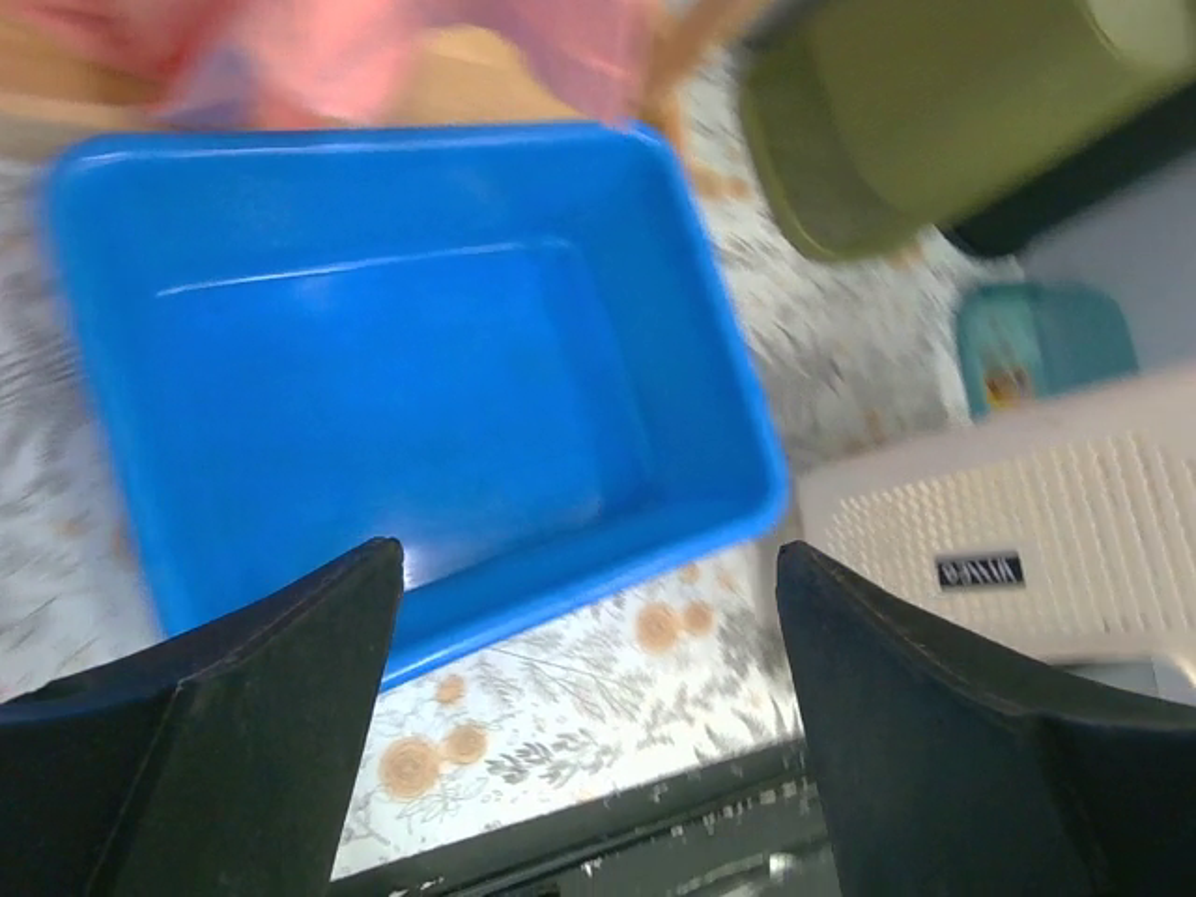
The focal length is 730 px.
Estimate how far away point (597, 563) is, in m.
0.461
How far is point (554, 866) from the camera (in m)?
0.521
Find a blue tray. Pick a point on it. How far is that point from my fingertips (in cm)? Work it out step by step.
Where the fingertips would meet: pixel (583, 550), depth: about 14.9 cm
Blue tray: pixel (455, 341), depth: about 55.5 cm
Forward = object depth - fingertip depth = 55.5 - 14.9 = 40.6 cm
Right of the fingertips: about -10.9 cm
Down from the fingertips: about -10.9 cm
Straight-line distance = sqrt(forward^2 + right^2 + down^2) = sqrt(40.6^2 + (-10.9)^2 + (-10.9)^2) = 43.4 cm
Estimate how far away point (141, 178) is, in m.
0.380
